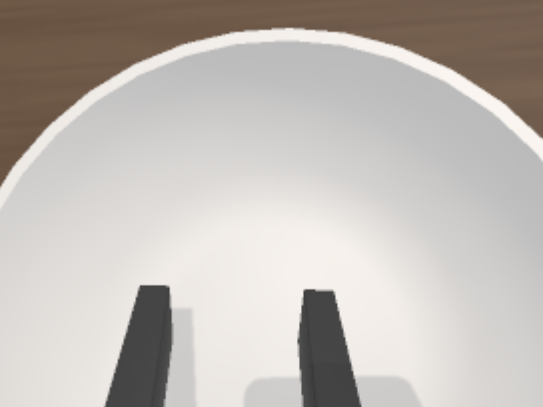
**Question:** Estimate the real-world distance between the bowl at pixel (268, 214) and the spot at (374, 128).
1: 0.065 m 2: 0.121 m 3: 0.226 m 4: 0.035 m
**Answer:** 4

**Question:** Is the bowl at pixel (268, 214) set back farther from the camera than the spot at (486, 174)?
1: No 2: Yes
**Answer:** 2

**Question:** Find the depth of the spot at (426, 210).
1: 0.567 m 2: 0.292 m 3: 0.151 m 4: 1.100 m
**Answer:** 3

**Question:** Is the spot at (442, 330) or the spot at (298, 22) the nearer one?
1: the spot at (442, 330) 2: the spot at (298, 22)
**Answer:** 1

